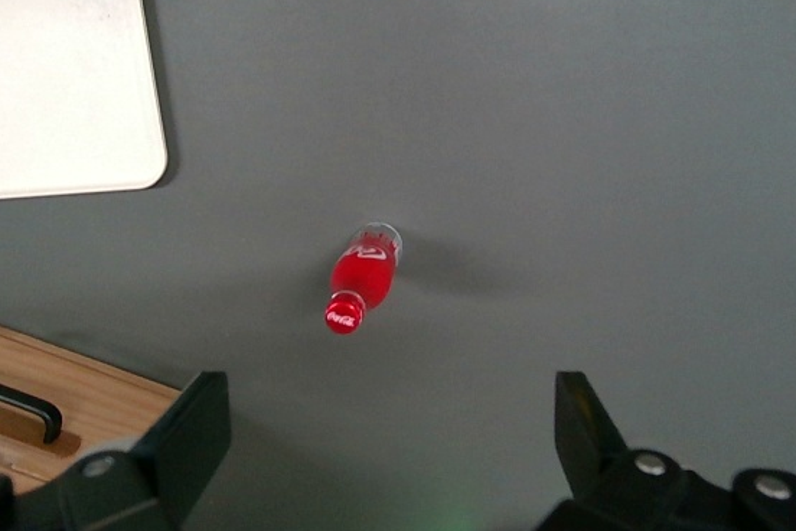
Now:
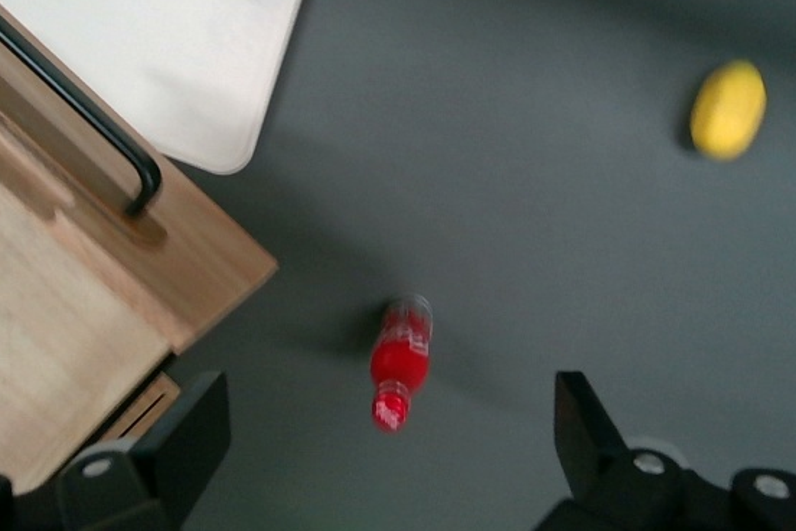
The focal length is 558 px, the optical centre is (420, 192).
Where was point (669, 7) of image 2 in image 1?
out of view
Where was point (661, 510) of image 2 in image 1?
on the gripper
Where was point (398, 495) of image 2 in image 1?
[450, 419]
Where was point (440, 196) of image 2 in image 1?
[351, 117]
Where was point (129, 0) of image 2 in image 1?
[0, 68]
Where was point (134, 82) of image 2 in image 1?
[40, 140]
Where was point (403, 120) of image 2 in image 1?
[284, 61]
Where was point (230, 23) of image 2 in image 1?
[93, 47]
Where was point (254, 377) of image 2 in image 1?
[267, 362]
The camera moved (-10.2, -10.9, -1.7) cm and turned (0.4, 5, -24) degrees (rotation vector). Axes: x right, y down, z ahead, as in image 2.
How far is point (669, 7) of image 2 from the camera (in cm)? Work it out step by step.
Match in image 1: out of view, so can't triangulate
Depth ≈ 53.7 cm
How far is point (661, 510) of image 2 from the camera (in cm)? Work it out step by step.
Match in image 1: it moves with the camera, so can't triangulate
Depth ≈ 8.2 cm
